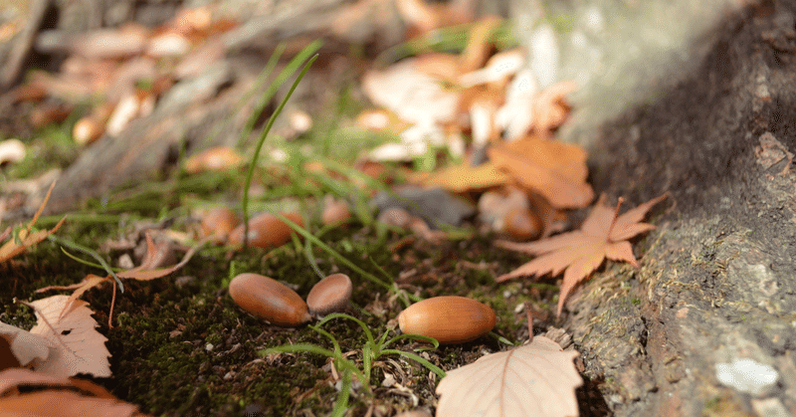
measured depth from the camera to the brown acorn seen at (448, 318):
11.6 cm
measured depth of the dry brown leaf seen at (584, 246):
13.8 cm
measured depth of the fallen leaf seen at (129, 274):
12.3 cm
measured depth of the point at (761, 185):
11.5 cm
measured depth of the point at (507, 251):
16.2 cm
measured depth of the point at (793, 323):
9.5 cm
